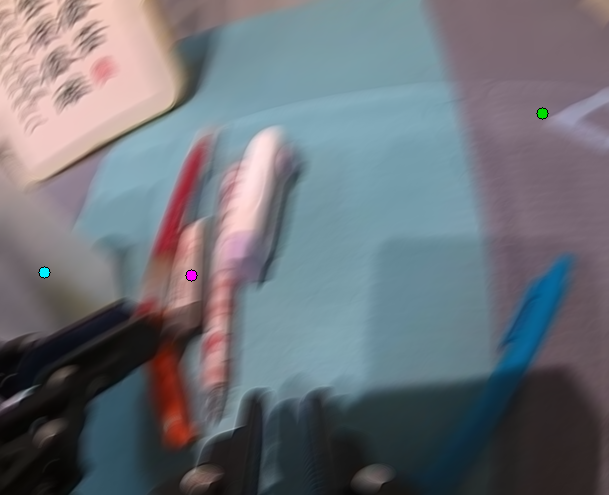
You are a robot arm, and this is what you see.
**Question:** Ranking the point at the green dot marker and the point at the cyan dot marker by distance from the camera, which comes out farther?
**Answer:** The point at the green dot marker.

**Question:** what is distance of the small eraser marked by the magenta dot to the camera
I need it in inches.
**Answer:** 6.7 inches.

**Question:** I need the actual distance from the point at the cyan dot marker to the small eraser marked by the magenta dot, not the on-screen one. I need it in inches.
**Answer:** 2.7 inches.

